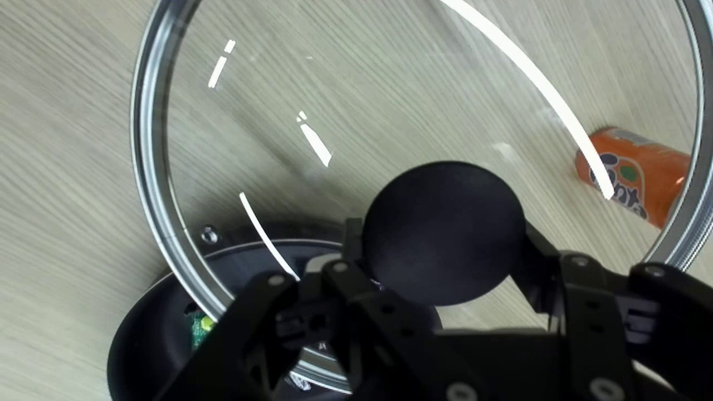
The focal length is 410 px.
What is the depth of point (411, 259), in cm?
14.7
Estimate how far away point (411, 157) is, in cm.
34.5
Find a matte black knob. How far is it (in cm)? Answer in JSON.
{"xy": [444, 219], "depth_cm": 14.3}
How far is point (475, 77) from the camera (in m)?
0.323
